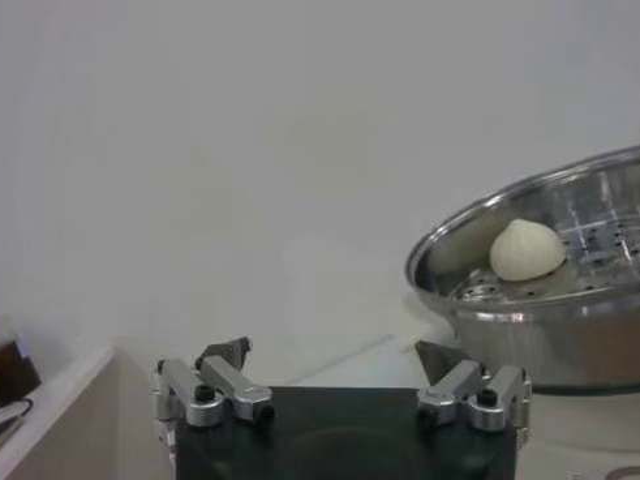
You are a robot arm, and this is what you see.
Tell me the distance from the camera to the point at column 203, row 307. Measure in cm. No need to be exact.

75 cm.

Tell me the distance from the camera to the point at column 147, row 106. Measure in cm. No need to be exact.

67 cm.

Tell me the distance from the camera to the point at column 376, row 304. Measure in cm. No need to be exact.

75 cm.

Tell me the distance from the camera to the point at column 579, row 178. Measure in cm. No need to be exact.

48 cm.

Tell me the distance from the camera to the point at column 485, row 153. Measure in cm. No need to be exact.

69 cm.

Tell me the distance from the camera to the point at column 486, row 170. Measure in cm. No need to be exact.

69 cm.

What's the distance from my viewpoint to the point at column 600, row 75? Measure in cm. No need to be exact.

That's 66 cm.

